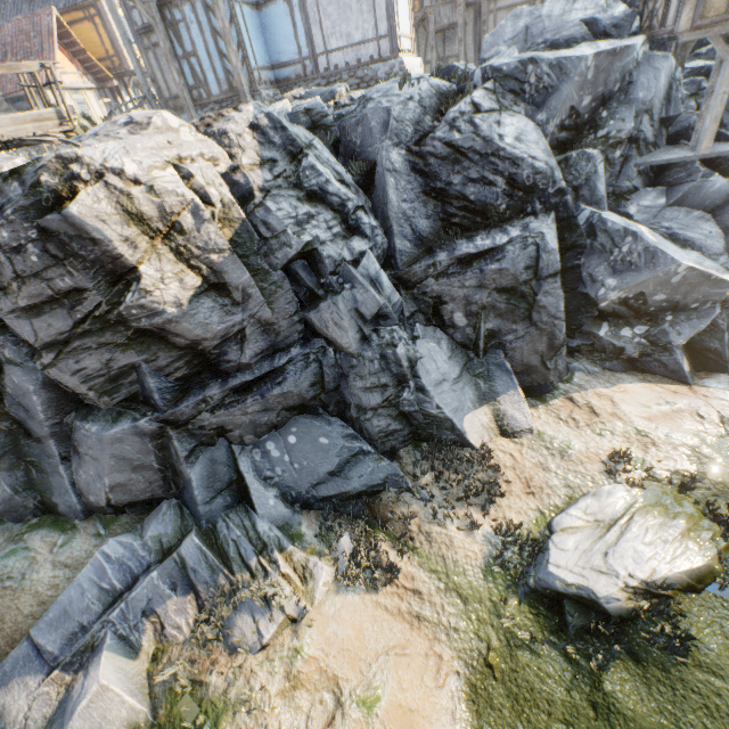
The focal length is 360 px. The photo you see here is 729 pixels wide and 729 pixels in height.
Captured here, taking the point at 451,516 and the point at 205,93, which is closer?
the point at 451,516

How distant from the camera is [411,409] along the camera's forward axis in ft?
29.0

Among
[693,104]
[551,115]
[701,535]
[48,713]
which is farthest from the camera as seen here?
[693,104]

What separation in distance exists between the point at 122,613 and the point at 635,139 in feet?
58.3

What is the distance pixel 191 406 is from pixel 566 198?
34.0 feet

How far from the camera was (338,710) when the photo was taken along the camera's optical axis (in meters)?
5.66

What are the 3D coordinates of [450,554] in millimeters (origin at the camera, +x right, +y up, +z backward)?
(1782, -3931, -7555)

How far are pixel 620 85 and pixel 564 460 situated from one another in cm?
1103

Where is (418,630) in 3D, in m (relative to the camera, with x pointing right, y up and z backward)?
(0.98, -4.82, -6.60)

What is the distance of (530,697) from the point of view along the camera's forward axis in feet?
19.3

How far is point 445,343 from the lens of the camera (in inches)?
376

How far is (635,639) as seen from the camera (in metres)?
6.21

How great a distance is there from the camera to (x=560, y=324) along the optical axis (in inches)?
375

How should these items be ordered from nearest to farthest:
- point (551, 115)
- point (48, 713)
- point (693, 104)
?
point (48, 713) < point (551, 115) < point (693, 104)

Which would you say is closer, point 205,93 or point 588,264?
point 588,264

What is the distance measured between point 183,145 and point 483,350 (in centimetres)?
800

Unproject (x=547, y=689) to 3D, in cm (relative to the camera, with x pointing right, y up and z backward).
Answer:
(298, -530, -594)

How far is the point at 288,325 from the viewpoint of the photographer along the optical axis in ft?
26.2

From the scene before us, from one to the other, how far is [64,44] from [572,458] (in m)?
30.7

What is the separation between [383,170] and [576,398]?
26.1 ft

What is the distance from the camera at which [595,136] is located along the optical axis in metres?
10.9

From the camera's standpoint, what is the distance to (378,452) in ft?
29.3
